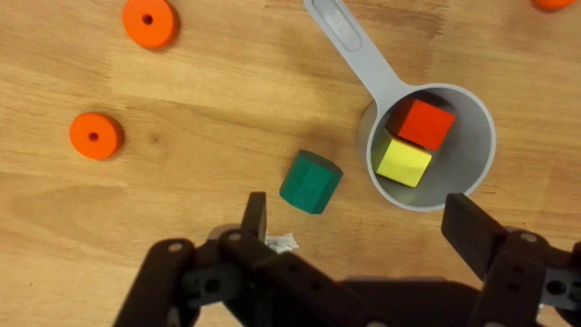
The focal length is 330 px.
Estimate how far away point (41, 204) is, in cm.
27.7
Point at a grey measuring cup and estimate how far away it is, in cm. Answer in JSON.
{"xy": [467, 150], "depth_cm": 24.1}
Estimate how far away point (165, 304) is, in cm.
8.3
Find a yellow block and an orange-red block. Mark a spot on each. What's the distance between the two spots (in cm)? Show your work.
Yellow block: pixel (404, 161), depth ≈ 24.6 cm
Orange-red block: pixel (426, 125), depth ≈ 23.5 cm
Difference in the image plane ≈ 2.8 cm
Depth difference = 24.6 - 23.5 = 1.1 cm
Distance = √(difference in the image plane² + depth difference²) = √(2.8² + 1.1²) = 3.0 cm
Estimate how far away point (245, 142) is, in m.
0.270
